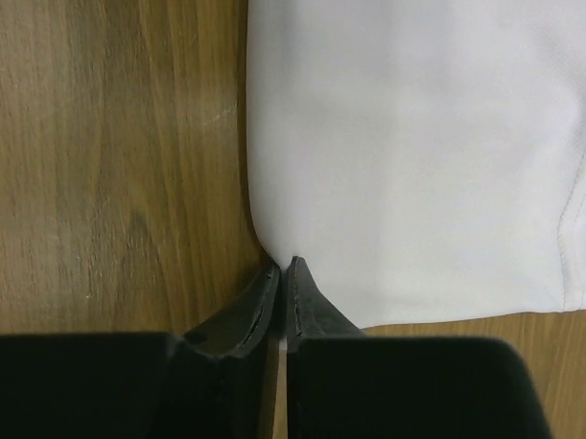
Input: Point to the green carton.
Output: I don't see the green carton anywhere in the frame.
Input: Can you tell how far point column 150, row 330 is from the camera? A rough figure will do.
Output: Point column 150, row 330 sits about 0.14 m away.
